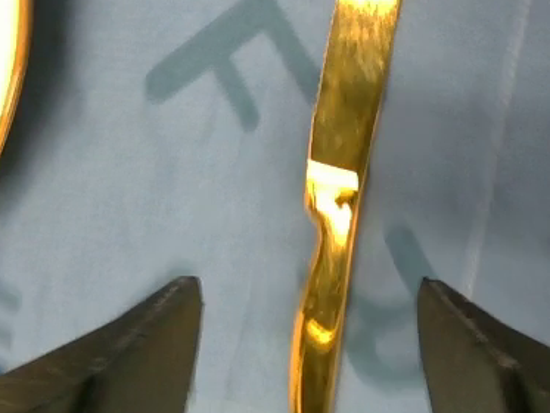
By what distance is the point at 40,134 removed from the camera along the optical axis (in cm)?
21.8

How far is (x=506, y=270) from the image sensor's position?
6.81 inches

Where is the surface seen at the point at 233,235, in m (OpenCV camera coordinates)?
(-0.014, 0.010, 0.203)

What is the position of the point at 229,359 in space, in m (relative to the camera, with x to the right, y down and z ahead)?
(-0.017, 0.058, 0.224)

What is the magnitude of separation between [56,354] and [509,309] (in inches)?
5.35

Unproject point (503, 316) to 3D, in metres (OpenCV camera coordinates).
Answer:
(0.072, 0.034, 0.178)

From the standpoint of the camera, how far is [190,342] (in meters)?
0.134

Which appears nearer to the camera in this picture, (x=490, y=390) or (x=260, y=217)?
(x=490, y=390)

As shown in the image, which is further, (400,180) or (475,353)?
(400,180)

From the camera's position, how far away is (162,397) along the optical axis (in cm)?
10.9

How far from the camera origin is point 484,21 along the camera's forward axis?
15.1 centimetres

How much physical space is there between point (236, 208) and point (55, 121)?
0.245 feet

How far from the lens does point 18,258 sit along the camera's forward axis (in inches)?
9.63

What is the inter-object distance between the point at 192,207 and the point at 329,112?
0.062 meters

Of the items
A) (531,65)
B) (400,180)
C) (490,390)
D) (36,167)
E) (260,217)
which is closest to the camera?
(490,390)

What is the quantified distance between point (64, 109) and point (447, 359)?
0.161 m

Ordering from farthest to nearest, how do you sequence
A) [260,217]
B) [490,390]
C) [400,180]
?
[260,217] → [400,180] → [490,390]

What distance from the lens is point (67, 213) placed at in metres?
0.227

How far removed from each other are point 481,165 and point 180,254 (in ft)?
0.361

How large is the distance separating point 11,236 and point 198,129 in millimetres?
103

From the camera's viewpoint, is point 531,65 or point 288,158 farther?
point 288,158

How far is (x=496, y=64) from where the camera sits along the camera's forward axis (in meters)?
0.154

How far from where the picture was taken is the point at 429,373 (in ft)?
0.406
